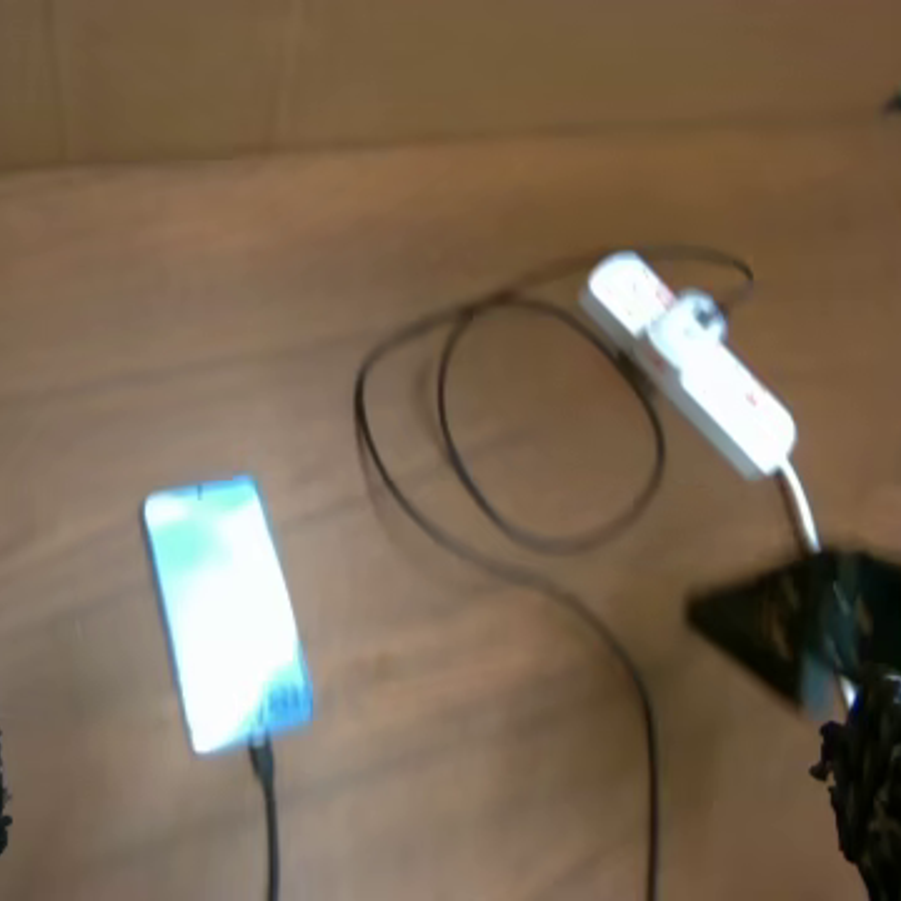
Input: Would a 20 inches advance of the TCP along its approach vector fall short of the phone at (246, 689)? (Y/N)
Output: N
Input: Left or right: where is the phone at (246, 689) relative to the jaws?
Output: left
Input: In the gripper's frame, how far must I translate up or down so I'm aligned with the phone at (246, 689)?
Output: down by 10.7 inches
